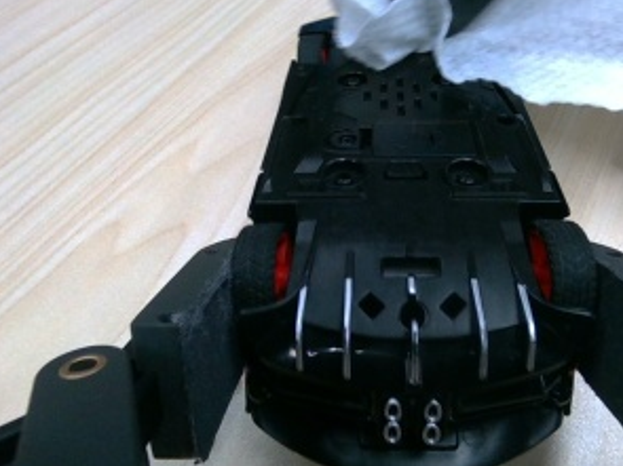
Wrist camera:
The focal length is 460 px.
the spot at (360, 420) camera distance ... 0.076 m
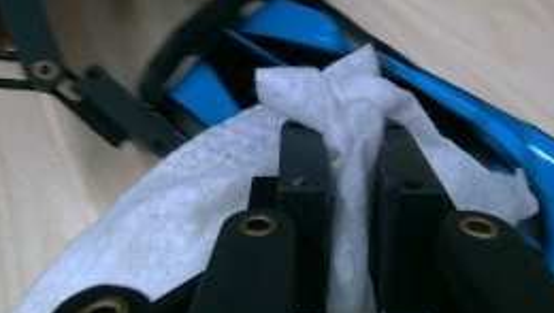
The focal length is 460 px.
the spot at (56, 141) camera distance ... 0.169 m
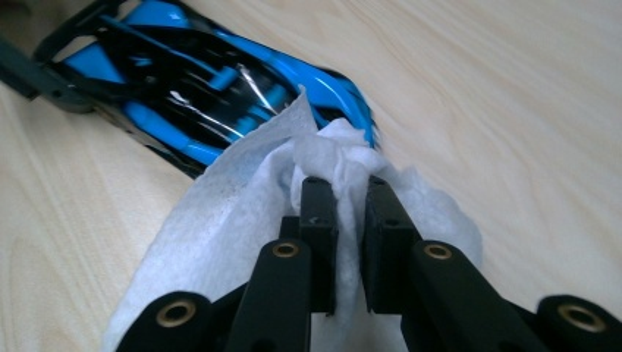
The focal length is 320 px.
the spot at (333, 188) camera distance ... 0.089 m
